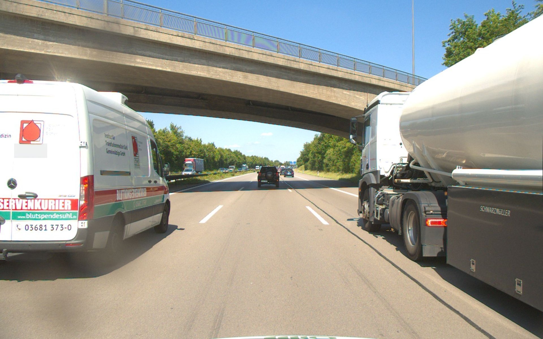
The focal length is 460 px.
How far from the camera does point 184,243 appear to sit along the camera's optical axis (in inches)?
361

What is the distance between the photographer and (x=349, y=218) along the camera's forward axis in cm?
1421

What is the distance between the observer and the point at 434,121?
758 cm

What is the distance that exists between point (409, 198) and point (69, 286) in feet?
19.9

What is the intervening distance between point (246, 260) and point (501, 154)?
4.18m

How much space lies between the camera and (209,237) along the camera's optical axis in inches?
392

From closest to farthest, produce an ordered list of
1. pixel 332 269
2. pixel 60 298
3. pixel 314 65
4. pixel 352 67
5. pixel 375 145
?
pixel 60 298 → pixel 332 269 → pixel 375 145 → pixel 314 65 → pixel 352 67

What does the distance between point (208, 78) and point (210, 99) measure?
12.0 m

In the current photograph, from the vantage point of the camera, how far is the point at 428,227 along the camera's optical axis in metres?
7.23

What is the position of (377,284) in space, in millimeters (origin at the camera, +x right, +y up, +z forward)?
(1359, -1507, 6108)

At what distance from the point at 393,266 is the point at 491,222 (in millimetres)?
2274

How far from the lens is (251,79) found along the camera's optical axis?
27.9 metres

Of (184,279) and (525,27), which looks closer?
(525,27)

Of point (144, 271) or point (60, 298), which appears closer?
point (60, 298)

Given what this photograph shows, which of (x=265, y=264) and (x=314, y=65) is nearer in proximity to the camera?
(x=265, y=264)

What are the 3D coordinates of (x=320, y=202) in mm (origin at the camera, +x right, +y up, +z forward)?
(1981, -1531, 20293)

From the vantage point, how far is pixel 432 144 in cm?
811

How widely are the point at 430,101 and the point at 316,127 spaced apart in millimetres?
42092

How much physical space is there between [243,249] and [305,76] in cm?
2390

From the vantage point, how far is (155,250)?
8.46 metres

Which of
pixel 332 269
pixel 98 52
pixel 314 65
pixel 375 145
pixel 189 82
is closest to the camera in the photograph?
pixel 332 269

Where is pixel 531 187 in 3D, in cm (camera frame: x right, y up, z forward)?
(318, -25, 568)

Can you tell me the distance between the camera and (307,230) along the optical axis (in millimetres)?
11387
